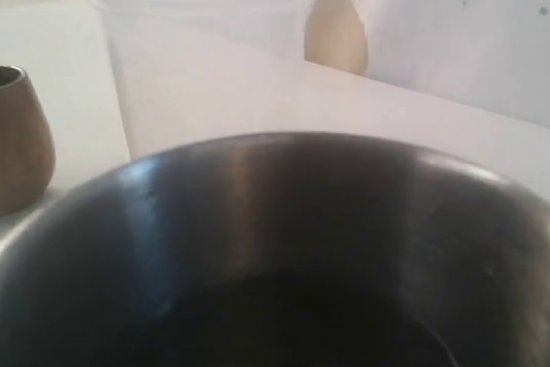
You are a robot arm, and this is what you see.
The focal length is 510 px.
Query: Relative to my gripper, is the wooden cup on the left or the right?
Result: left
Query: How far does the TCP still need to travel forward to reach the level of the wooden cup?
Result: 180 mm
